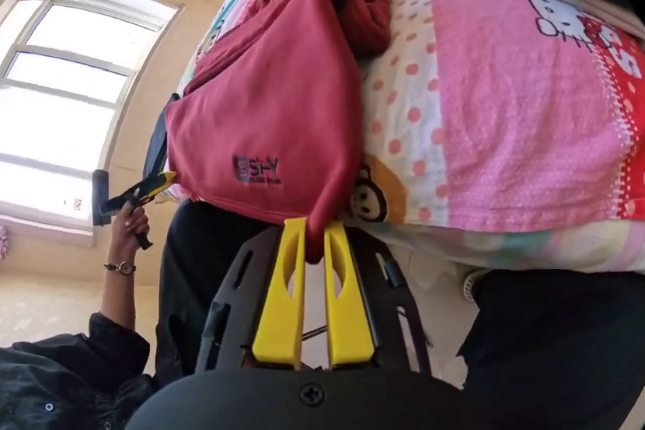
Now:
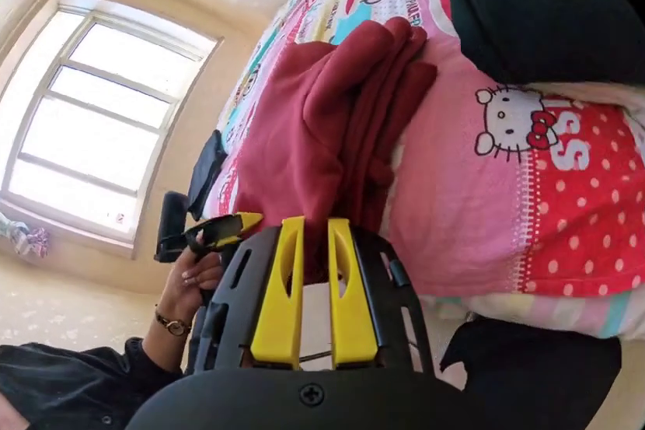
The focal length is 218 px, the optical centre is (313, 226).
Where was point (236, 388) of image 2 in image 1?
on the gripper
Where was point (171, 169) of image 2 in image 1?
[127, 145]
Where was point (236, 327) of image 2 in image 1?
on the gripper
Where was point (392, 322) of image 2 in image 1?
on the gripper
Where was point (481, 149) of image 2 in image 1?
[545, 31]
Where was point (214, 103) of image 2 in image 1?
[173, 71]
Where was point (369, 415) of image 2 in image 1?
on the gripper
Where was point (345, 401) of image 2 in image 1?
on the gripper
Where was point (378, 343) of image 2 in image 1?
on the gripper
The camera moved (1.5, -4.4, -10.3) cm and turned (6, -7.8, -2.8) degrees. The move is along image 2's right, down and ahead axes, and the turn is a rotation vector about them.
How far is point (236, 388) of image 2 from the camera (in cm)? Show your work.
Match in image 1: it moves with the camera, so can't triangulate
Estimated depth ≈ 4.5 cm
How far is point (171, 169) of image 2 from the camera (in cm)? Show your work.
Match in image 1: (127, 145)
Lens distortion: too large to triangulate
Estimated depth ≈ 143.0 cm
